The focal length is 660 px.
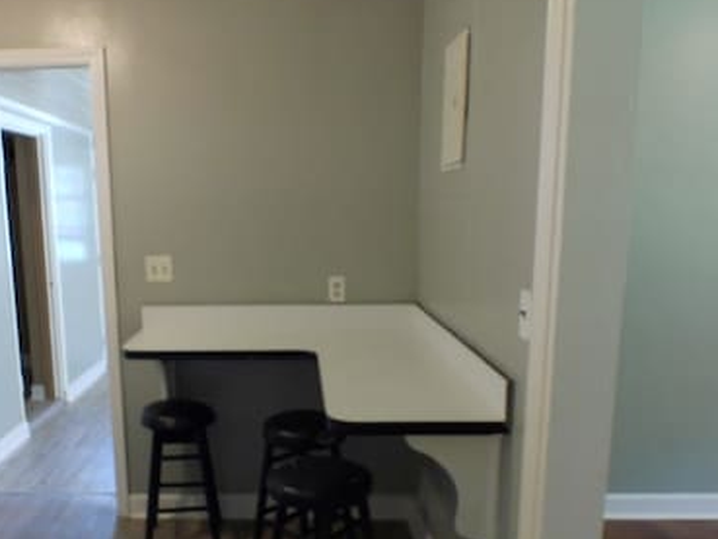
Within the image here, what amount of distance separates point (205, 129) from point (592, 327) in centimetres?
193

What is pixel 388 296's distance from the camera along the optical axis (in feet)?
9.73

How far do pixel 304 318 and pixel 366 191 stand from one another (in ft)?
1.99

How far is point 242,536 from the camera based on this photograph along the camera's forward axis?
2760 mm

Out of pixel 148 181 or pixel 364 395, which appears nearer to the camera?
pixel 364 395

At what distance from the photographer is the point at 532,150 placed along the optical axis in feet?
5.12

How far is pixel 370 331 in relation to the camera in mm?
2881

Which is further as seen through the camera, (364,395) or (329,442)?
(329,442)

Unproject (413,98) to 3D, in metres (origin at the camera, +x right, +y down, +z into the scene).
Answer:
(0.21, -0.70, 2.92)

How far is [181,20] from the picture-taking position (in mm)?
2790

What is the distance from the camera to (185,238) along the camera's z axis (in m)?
2.85

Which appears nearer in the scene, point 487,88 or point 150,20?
point 487,88

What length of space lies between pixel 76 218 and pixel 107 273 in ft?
8.99

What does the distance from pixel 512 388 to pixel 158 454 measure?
1567mm

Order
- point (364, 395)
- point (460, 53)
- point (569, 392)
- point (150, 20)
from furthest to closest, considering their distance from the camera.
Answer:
point (150, 20) > point (460, 53) > point (364, 395) > point (569, 392)

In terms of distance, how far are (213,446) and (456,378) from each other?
54.8 inches

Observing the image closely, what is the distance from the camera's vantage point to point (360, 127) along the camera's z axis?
291cm

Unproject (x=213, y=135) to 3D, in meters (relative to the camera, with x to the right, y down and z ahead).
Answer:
(-0.63, -0.57, 2.83)

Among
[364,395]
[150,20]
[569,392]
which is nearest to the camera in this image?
[569,392]

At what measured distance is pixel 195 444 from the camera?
9.24ft

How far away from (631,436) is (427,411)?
5.46 ft

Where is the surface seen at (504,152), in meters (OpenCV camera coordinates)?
(0.35, -0.28, 1.76)

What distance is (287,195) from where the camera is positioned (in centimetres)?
289
